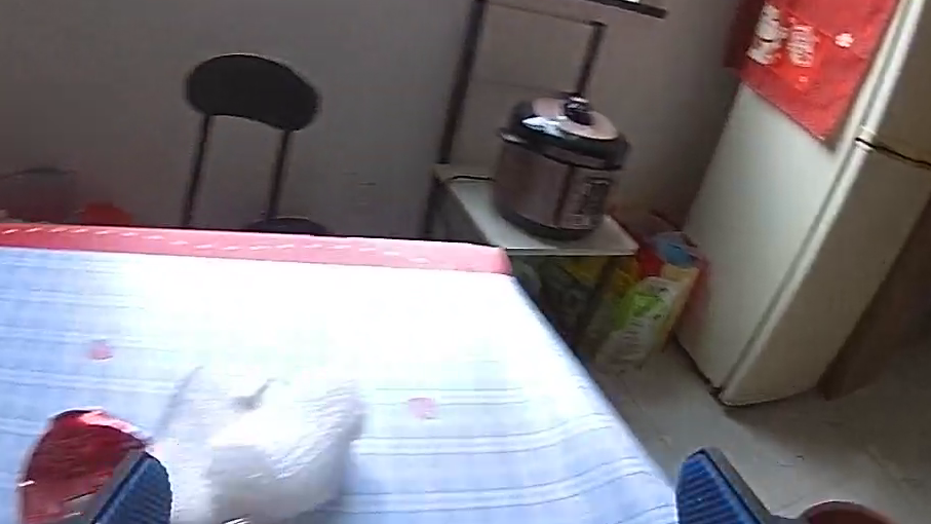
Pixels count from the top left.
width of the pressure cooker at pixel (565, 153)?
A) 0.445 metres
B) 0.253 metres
B
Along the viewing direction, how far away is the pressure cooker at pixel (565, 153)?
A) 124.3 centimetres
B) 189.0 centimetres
A
